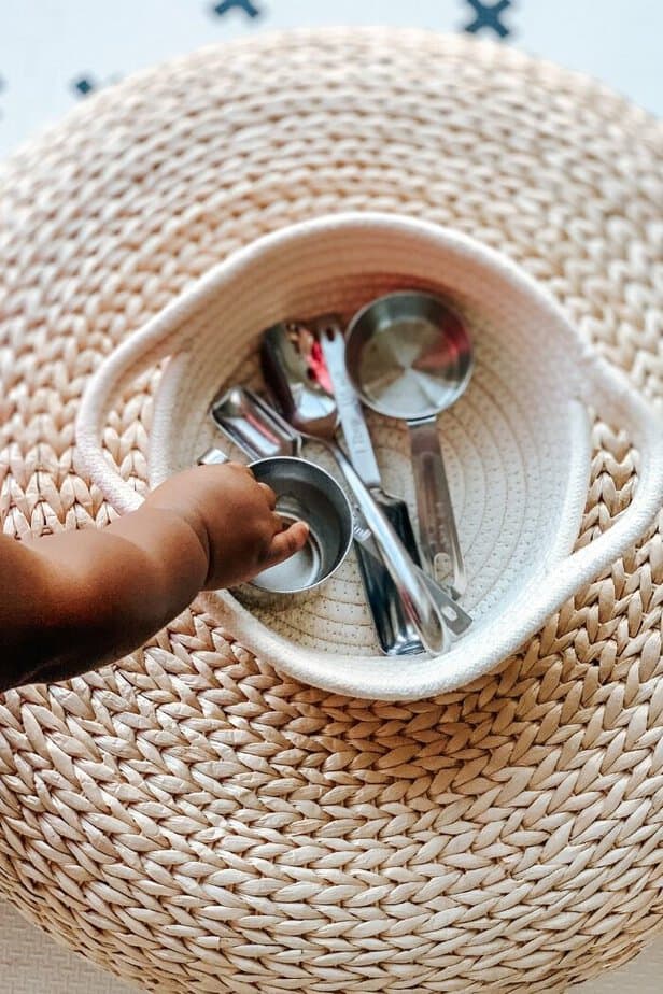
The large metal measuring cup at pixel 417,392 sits 72.9 centimeters from the camera.
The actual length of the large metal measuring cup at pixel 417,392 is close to 14.0 centimeters.
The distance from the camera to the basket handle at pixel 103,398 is 64.2 centimeters.
